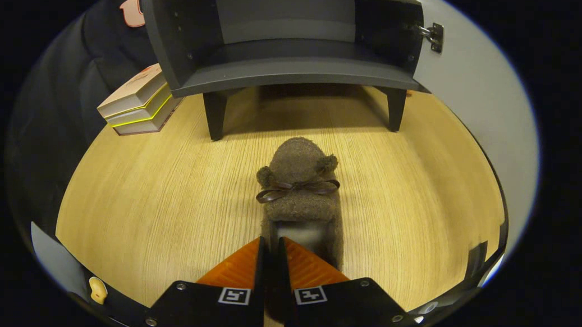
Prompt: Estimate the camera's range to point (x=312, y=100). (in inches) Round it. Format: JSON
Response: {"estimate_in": 13}

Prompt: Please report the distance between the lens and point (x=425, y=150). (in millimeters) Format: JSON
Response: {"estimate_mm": 242}

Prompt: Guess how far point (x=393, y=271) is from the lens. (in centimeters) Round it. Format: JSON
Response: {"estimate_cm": 14}

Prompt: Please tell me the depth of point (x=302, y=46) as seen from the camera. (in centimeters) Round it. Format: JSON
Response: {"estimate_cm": 28}

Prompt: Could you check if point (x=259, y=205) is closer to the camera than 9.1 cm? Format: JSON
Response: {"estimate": false}

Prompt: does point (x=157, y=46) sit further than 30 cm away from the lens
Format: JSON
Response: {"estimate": false}

